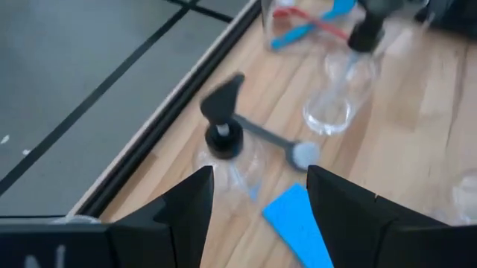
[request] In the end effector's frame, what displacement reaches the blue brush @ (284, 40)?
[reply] Go 7.2 centimeters to the right, 7.0 centimeters up and 40.0 centimeters forward.
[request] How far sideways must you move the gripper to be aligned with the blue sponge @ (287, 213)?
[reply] Roughly 4.9 centimeters to the right.
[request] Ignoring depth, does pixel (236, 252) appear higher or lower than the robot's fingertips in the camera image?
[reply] In the camera image, pixel (236, 252) appears lower than the robot's fingertips.
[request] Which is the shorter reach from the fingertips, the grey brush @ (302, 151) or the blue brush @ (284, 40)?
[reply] The grey brush is closer.
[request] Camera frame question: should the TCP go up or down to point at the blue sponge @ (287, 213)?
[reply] Camera frame says down.
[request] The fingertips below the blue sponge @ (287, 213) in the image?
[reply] No.
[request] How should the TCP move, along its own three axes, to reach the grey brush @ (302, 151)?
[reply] Measured from the fingertips in the tool frame, the grey brush @ (302, 151) lies 7.2 centimeters to the right, 7.5 centimeters down and 20.2 centimeters forward.
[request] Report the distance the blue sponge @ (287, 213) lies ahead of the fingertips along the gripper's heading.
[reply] 15.8 centimeters along the approach axis.
